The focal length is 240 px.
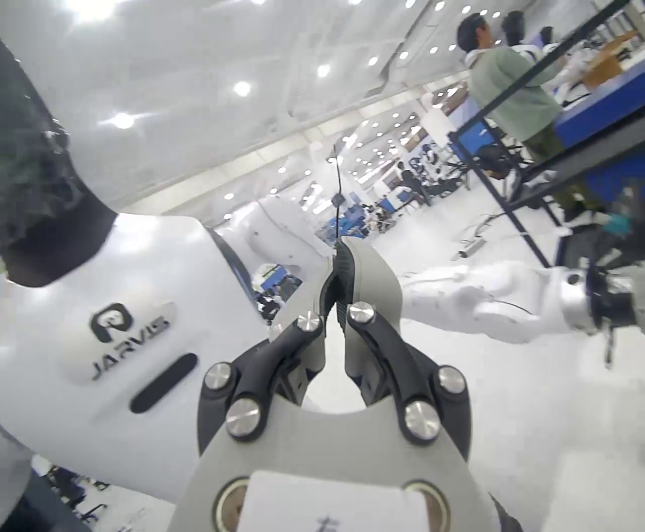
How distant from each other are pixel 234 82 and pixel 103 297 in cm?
446.8

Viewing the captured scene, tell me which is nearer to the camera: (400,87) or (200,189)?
(200,189)

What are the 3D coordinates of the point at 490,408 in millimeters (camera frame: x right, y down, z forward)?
(704, 663, 1011)

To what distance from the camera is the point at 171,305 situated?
24.2cm

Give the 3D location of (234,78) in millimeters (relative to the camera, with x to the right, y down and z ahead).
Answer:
(-1418, -2681, 3513)

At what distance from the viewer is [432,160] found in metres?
5.077

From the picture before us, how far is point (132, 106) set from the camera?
9.592ft

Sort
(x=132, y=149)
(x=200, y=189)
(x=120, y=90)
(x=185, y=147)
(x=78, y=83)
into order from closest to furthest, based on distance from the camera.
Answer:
1. (x=78, y=83)
2. (x=120, y=90)
3. (x=132, y=149)
4. (x=185, y=147)
5. (x=200, y=189)

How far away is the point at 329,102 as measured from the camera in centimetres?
521.9

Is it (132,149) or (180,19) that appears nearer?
(180,19)

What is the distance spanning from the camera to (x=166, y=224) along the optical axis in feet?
1.023

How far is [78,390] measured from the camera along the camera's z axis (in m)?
0.187

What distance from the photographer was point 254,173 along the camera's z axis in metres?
5.213

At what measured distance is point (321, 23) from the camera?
11.384 feet

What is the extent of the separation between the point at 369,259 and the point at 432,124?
21.072ft

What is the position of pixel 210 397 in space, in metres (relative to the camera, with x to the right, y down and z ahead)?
(-0.033, 0.040, 0.065)

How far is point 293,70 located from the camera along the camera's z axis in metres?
3.972

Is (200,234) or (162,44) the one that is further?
(162,44)

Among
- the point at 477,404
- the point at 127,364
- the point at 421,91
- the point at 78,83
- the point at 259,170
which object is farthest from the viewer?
the point at 421,91

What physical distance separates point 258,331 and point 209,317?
6.5 centimetres

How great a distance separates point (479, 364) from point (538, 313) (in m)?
1.245

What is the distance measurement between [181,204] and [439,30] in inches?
250.71

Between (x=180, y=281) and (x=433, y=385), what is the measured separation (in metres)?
0.272
